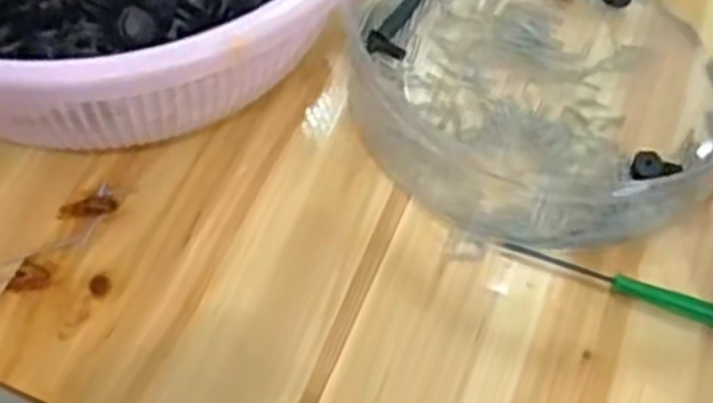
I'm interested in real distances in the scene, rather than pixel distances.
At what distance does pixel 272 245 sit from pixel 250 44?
101 millimetres

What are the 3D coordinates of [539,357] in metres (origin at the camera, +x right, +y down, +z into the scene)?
(0.076, 0.065, 0.385)

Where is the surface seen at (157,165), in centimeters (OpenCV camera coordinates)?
(-9.2, -1.7, 42.8)

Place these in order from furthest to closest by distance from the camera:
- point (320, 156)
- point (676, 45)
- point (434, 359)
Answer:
1. point (676, 45)
2. point (320, 156)
3. point (434, 359)

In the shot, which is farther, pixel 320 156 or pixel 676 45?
pixel 676 45

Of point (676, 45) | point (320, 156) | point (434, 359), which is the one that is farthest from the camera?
point (676, 45)

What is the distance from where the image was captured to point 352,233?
41.6 centimetres

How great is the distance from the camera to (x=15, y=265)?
0.400 metres

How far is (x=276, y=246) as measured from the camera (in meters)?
0.410

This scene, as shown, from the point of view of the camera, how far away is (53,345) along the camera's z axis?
0.380 metres

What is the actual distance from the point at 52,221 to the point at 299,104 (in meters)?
0.126

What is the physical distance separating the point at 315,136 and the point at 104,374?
0.477 ft

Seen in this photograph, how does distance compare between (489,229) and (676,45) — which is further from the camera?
(676,45)

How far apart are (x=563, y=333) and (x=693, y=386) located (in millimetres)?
56

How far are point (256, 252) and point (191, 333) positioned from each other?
47 mm

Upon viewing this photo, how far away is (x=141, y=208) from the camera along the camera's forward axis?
416mm

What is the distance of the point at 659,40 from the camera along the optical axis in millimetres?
483

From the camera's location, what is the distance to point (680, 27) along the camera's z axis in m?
0.489

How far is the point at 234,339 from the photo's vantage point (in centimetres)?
38.5

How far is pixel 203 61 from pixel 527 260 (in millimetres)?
167

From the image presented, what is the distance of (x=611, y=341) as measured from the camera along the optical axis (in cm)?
39.0

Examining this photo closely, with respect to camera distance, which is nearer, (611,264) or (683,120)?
(611,264)

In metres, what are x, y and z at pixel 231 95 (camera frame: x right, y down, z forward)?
(-0.054, -0.046, 0.397)
